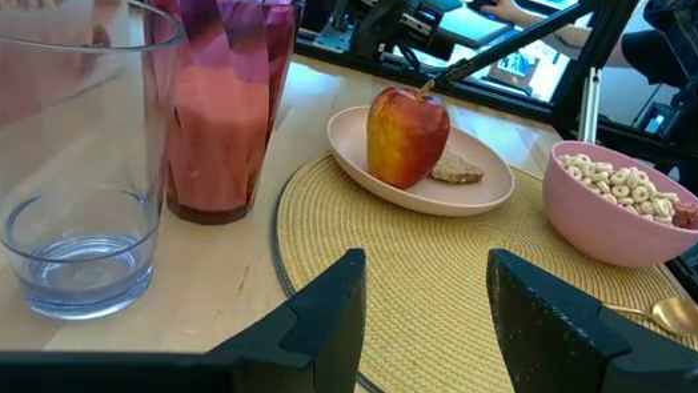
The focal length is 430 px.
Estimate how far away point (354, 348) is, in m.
0.087
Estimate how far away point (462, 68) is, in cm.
71.6
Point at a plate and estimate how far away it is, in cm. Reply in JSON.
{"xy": [440, 199], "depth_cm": 41.6}
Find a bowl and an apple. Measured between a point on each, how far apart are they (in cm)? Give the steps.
Bowl: pixel (626, 240), depth ≈ 38.5 cm
Apple: pixel (406, 117), depth ≈ 36.8 cm
Gap in the image plane ≈ 22.5 cm
Depth gap = 38.5 - 36.8 = 1.7 cm
Distance = √(gap in the image plane² + depth gap²) = √(22.5² + 1.7²) = 22.6 cm
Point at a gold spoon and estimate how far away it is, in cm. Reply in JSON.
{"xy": [680, 315], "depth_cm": 37.5}
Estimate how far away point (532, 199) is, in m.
0.493
